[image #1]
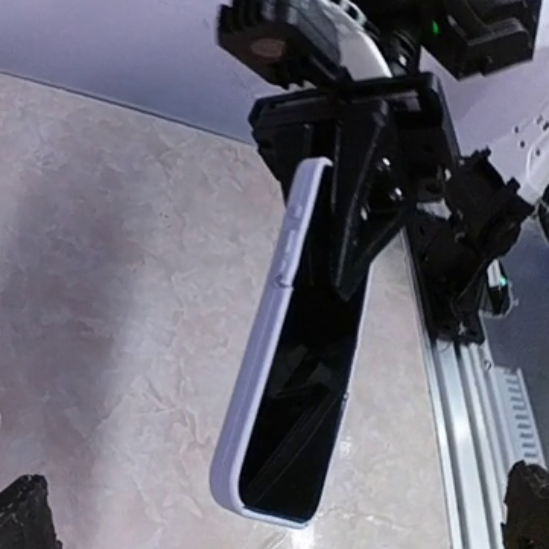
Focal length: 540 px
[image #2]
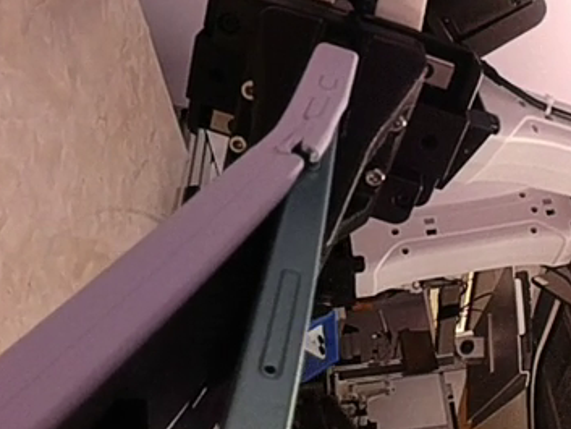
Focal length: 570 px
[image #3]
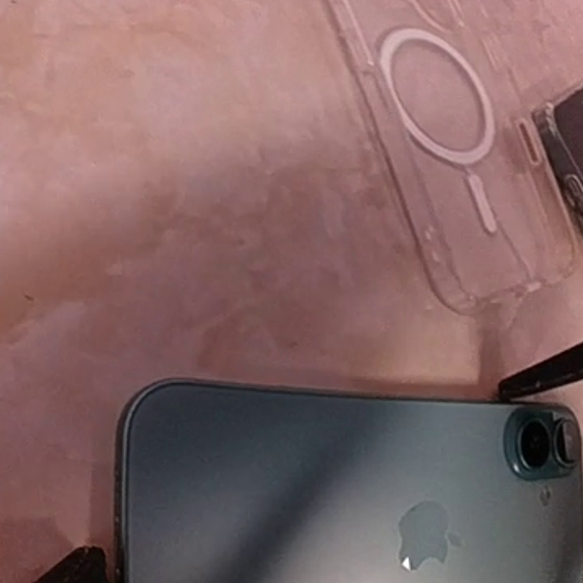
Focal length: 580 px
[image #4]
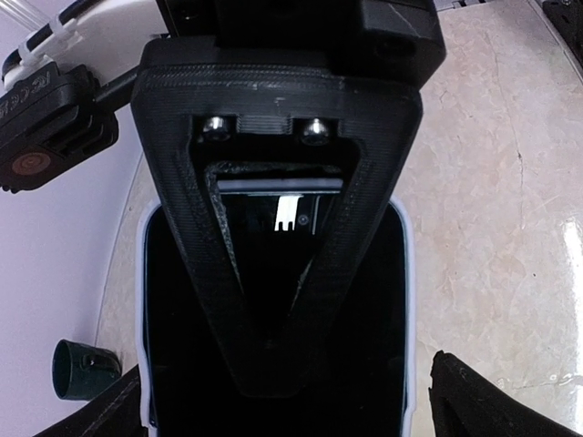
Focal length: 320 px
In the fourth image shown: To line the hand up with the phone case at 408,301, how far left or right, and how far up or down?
Right 29 millimeters / up 33 millimeters.
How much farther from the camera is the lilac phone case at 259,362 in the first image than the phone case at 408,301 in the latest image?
103 millimeters.
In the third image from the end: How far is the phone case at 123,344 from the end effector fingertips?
34 millimeters.
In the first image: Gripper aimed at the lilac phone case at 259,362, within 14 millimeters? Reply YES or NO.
NO.
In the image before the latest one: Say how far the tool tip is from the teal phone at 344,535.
26 millimeters.
